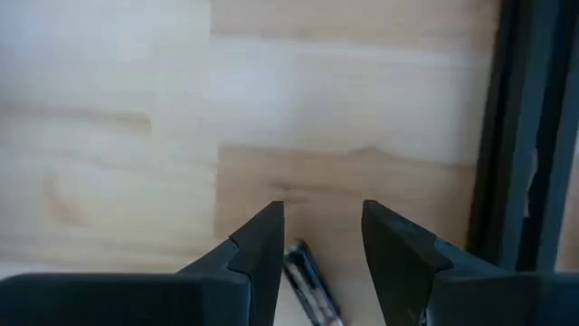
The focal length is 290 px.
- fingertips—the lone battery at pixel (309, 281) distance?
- ~1.4 in
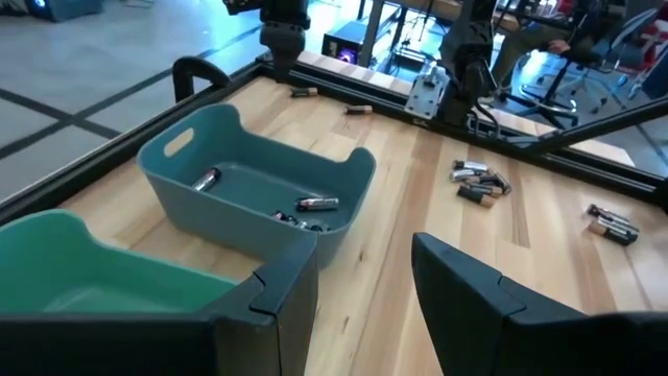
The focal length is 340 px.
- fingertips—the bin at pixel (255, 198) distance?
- ~11.7 in
